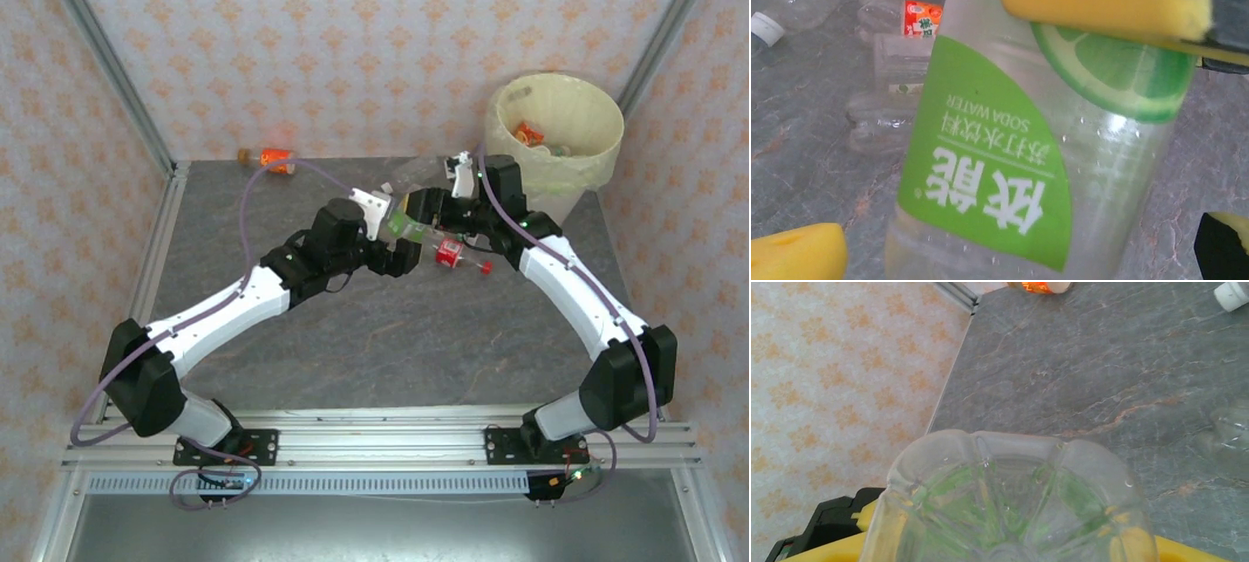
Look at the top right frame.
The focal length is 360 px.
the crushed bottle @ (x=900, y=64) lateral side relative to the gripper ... left
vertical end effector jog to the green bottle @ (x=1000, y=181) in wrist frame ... up: 27 mm
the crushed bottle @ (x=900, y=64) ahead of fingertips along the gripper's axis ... 253 mm
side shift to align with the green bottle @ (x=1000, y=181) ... left: 4 mm
